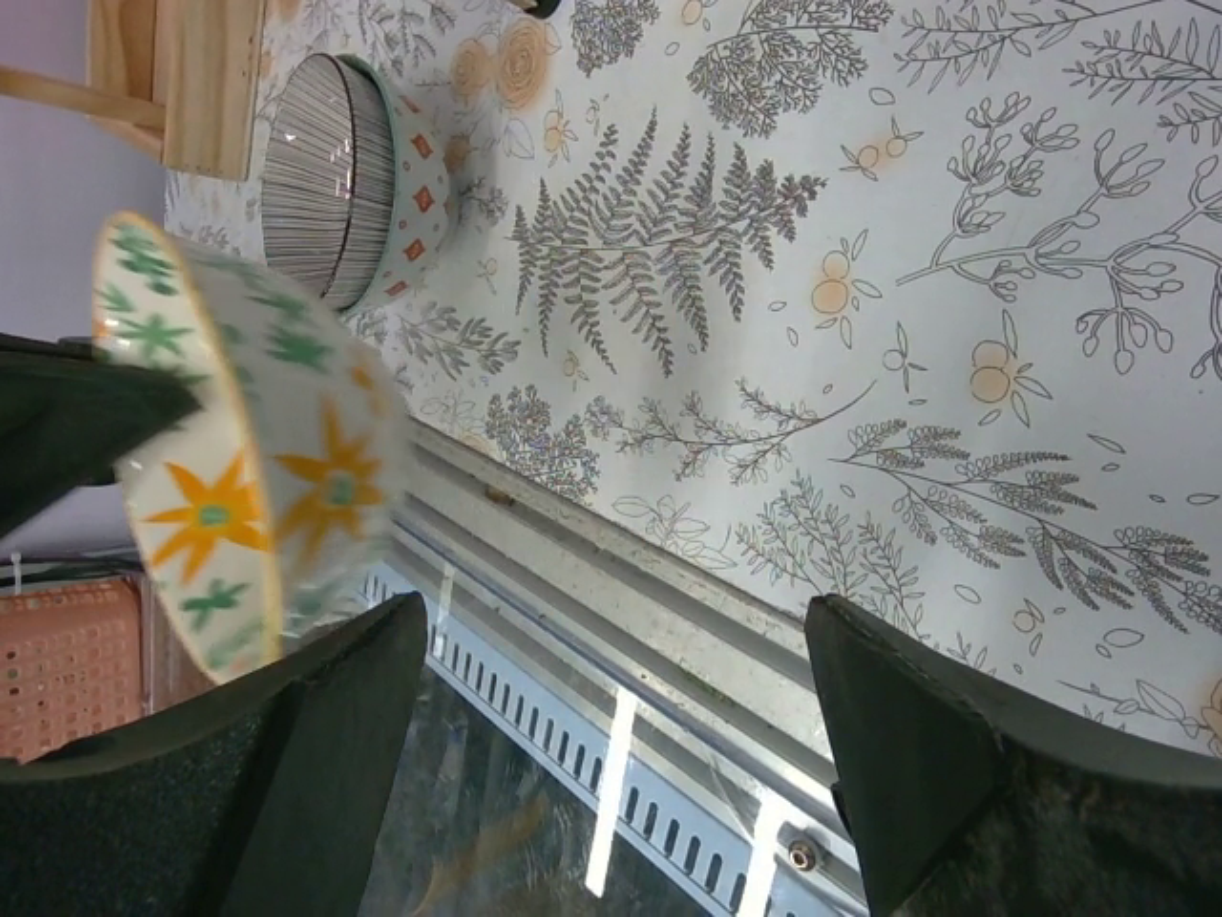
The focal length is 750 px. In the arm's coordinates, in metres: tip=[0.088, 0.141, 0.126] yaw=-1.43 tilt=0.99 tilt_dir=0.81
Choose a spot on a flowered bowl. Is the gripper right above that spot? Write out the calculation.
Flowered bowl: at (260, 501)
Going straight down, the gripper lands at: (883, 482)
Offset right in the image ≈ -0.052 m
Offset up in the image ≈ 0.012 m (measured in the arm's xy plane; from this camera angle, the point appears below the landing spot)
Image right, in the arm's axes = (cos(yaw), sin(yaw)) = (cos(-1.43), sin(-1.43)) = (0.140, -0.990)
Image up, in the arm's axes = (-sin(yaw), cos(yaw)) = (0.990, 0.140)
Move = offset right × image right + offset up × image up = -0.052 × (0.140, -0.990) + 0.012 × (0.990, 0.140) = (0.005, 0.053) m
Target = tip + move = (0.088, 0.141) + (0.005, 0.053) = (0.093, 0.194) m
Distance to move = √(0.005² + 0.053²) = 0.053 m
Lined up (within 0.02 m)? 0.053 ≥ 0.02, so no
